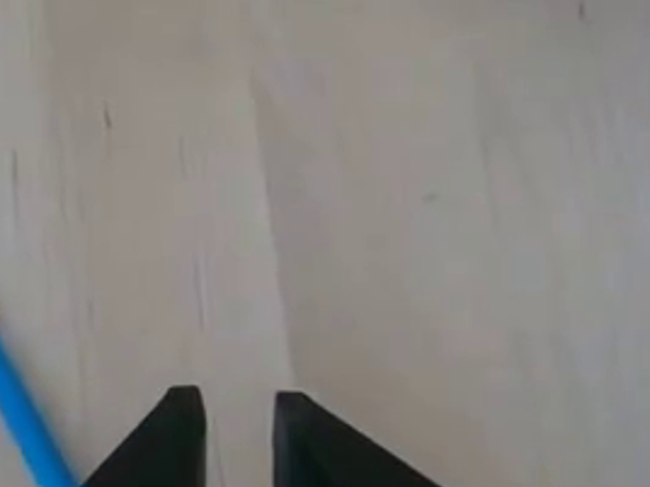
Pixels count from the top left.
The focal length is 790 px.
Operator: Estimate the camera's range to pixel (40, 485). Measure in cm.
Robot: 16.8 cm.
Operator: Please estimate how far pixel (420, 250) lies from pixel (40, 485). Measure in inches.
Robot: 4.0 in.
